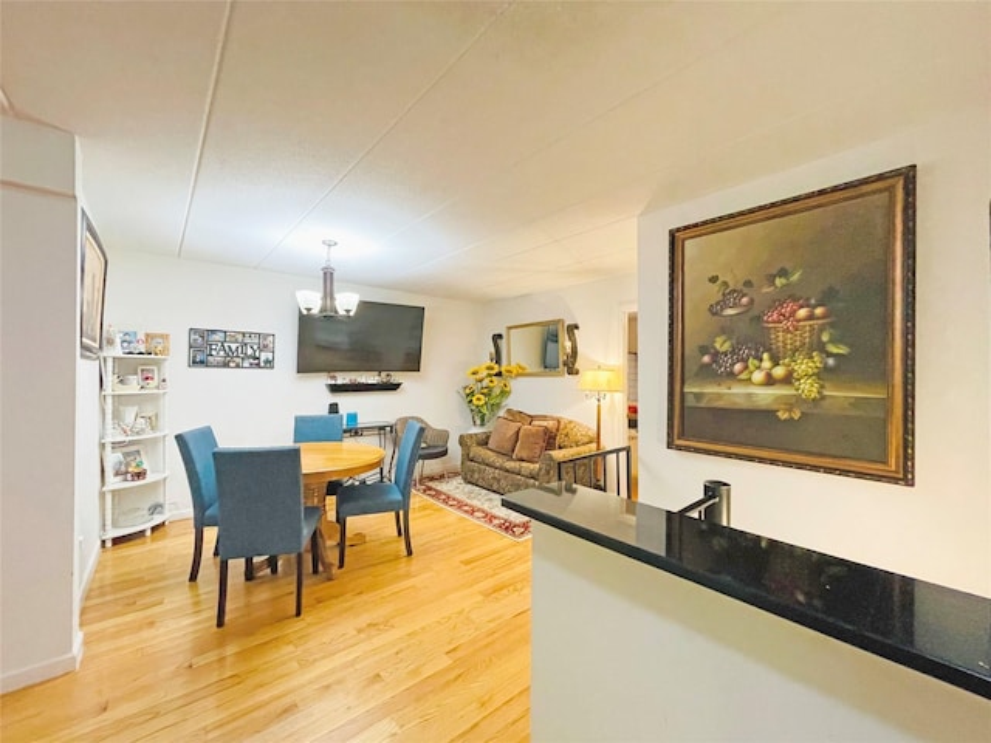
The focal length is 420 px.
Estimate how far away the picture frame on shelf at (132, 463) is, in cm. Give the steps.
Endpoints: (133, 445), (133, 481)
True size ≈ 28.6 cm
Size in pixels = 481 - 445 = 36 px
Depth = focal length × true size / size in pixels = 420 × 28.6 / 36 = 333.7 cm
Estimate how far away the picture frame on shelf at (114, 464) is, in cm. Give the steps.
Endpoints: (106, 448), (108, 483)
True size ≈ 26.7 cm
Size in pixels = √((108 - 106)² + (483 - 448)²) = 35 px
Depth = focal length × true size / size in pixels = 420 × 26.7 / 35 = 320.4 cm
